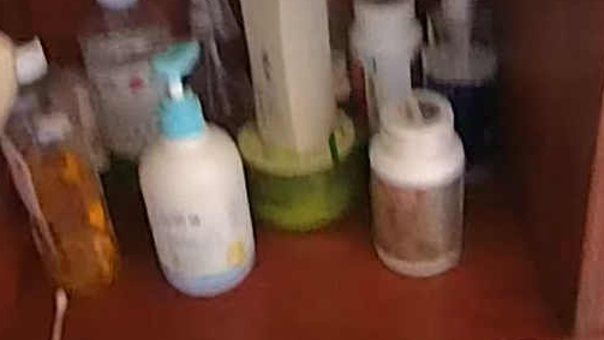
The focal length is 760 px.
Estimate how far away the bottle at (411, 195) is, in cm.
51.2
